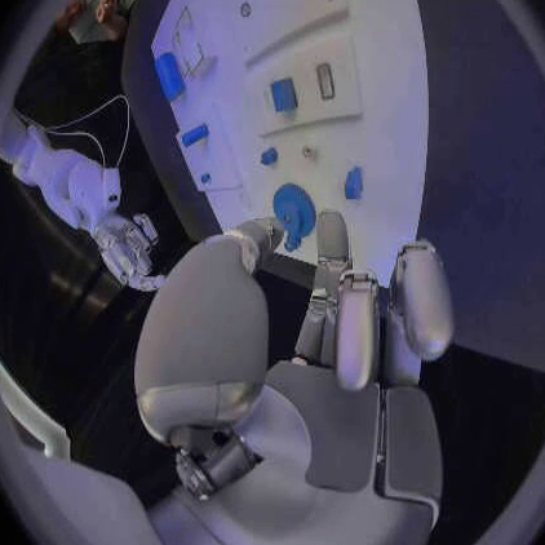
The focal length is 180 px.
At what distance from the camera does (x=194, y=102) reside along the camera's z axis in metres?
0.206

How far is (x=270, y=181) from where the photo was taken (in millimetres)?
230

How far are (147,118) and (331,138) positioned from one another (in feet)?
1.549

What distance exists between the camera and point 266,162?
19.1cm

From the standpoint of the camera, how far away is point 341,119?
12.2 cm

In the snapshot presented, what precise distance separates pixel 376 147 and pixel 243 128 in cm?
15.8

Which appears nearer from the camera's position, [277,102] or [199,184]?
[277,102]

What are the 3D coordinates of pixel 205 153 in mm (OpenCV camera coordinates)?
(-118, -163, 265)

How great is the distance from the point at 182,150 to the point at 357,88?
33.6 cm

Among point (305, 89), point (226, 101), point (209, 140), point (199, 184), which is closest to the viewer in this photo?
point (305, 89)

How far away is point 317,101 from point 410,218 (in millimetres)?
127

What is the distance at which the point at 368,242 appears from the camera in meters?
0.191

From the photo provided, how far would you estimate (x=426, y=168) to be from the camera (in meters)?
0.102

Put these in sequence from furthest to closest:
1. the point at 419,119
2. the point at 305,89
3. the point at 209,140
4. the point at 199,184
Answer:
the point at 199,184 → the point at 209,140 → the point at 305,89 → the point at 419,119

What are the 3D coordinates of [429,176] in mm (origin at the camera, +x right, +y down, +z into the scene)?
(134, -65, 104)

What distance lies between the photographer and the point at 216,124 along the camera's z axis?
21.0 centimetres

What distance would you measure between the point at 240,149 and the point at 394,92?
0.640 feet

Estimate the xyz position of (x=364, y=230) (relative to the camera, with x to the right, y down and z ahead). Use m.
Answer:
(0.107, -0.039, 0.184)

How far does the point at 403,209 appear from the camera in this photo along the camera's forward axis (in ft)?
0.450

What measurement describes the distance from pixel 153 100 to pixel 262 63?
1.060ft

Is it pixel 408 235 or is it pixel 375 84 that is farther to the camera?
pixel 408 235

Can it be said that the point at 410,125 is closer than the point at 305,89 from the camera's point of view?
Yes

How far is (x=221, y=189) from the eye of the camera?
315 millimetres
